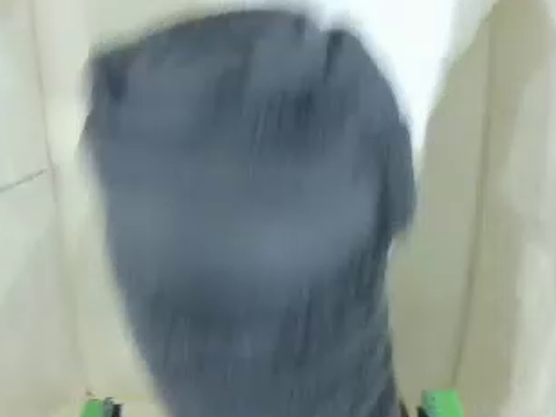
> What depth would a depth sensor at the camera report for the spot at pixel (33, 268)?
~28.2 centimeters
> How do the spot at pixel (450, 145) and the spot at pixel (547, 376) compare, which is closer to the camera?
The spot at pixel (547, 376)
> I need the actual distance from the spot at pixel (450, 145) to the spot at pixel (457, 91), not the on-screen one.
~2.3 centimeters
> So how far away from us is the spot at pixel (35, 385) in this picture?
~28.6 centimeters
